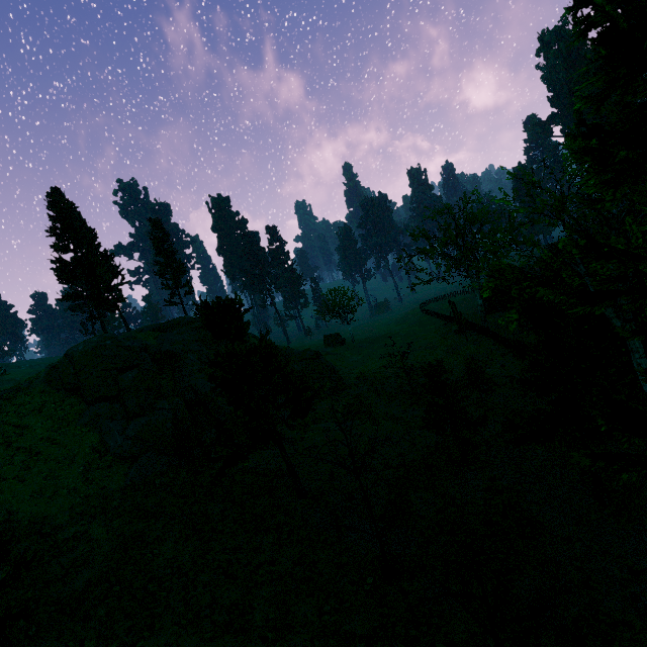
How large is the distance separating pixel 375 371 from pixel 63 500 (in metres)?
28.9

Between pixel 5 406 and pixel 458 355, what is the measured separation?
41.3m

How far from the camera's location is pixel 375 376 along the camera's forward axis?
117 ft

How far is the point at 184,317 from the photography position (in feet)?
132

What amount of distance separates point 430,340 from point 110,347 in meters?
36.6

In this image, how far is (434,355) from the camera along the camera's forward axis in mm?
38688

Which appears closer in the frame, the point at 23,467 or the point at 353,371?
the point at 23,467

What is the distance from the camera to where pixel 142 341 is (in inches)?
1163

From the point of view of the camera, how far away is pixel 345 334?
77.6m

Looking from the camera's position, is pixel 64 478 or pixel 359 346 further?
pixel 359 346

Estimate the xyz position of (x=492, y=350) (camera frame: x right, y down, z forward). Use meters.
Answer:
(18.12, 2.87, 34.62)

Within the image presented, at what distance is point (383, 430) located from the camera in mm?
24250

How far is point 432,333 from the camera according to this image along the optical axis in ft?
158

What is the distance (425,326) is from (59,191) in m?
51.6

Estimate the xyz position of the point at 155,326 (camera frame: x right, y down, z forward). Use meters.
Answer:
(-20.18, 0.30, 38.78)

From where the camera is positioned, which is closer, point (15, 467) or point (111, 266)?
point (15, 467)

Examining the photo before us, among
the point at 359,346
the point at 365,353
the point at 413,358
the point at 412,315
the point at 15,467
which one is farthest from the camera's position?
the point at 412,315

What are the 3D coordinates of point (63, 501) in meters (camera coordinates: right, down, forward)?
(-16.22, 11.12, 20.16)

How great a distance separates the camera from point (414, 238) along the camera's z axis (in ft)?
127

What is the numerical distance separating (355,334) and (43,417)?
57278 mm

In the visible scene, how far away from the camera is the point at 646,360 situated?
15.1 metres

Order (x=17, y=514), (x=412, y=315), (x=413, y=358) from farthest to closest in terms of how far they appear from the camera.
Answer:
(x=412, y=315) → (x=413, y=358) → (x=17, y=514)

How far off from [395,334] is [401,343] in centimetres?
793
